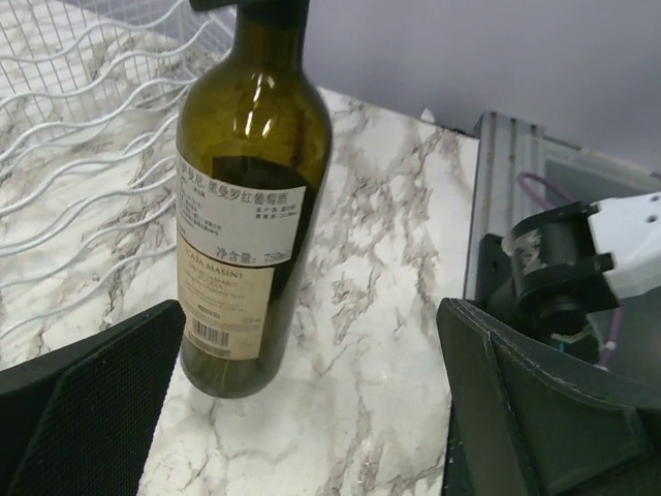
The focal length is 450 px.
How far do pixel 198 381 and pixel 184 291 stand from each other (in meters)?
0.07

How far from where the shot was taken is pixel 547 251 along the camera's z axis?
0.34 meters

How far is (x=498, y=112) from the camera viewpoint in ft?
2.02

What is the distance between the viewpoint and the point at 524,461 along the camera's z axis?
87 millimetres

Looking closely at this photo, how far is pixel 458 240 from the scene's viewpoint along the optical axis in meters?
0.50

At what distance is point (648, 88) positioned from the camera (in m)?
0.54

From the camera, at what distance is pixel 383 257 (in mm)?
470

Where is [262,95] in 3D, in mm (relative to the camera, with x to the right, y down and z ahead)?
(-28, -63, 187)

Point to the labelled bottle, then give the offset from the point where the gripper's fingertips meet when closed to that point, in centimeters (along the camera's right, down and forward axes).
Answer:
(246, 207), offset (-3.1, -3.9, 5.3)

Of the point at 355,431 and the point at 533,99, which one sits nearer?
the point at 355,431

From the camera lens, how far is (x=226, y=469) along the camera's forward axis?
1.118 feet

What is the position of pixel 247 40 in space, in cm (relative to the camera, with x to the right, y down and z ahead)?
(-3.3, -8.3, 18.0)

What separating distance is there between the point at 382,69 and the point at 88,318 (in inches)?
18.32

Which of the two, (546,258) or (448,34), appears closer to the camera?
(546,258)

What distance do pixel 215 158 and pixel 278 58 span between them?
4.9 centimetres

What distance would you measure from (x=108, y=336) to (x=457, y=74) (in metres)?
0.58

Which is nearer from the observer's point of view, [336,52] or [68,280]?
[68,280]

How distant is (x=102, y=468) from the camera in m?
0.10
